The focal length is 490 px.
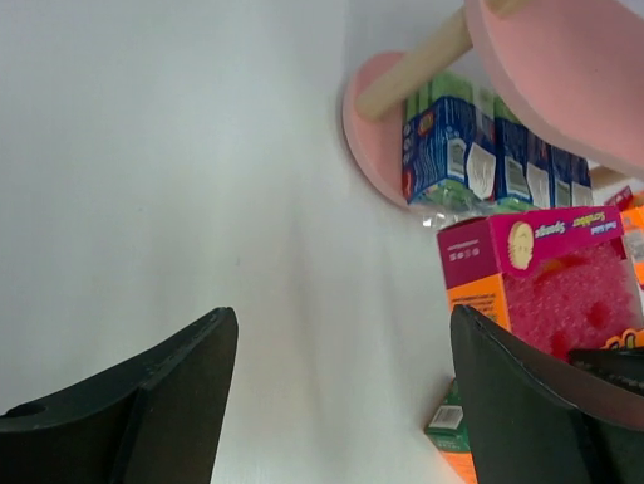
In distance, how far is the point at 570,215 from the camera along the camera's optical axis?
249 millimetres

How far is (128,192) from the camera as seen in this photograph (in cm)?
37.8

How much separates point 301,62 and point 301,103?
4.7cm

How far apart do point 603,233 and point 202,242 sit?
11.20 inches

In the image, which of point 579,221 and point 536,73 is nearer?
point 579,221

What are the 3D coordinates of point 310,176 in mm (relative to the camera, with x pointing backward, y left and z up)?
(-467, 10, 61)

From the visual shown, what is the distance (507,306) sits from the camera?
0.734 ft

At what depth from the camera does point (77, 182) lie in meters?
0.36

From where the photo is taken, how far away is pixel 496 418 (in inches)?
4.03

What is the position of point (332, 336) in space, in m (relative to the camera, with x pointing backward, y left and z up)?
(-0.437, -0.009, -0.084)

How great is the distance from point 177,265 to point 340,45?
301 mm

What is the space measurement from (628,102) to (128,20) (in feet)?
1.43

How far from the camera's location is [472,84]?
48.2cm

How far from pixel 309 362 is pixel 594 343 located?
0.773 ft

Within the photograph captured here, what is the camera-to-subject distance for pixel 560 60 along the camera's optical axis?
14.90 inches

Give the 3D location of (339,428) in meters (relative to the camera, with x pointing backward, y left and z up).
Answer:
(-0.418, -0.015, -0.161)

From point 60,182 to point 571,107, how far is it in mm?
384

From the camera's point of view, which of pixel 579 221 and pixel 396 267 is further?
pixel 396 267

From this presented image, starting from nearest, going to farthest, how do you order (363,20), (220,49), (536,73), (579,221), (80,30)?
(579,221)
(536,73)
(80,30)
(220,49)
(363,20)

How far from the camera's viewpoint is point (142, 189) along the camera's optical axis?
38.5 cm

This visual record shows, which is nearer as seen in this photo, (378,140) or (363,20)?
(378,140)

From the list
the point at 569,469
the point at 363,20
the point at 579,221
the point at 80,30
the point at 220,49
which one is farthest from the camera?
the point at 363,20

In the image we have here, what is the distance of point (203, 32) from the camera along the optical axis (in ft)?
1.47
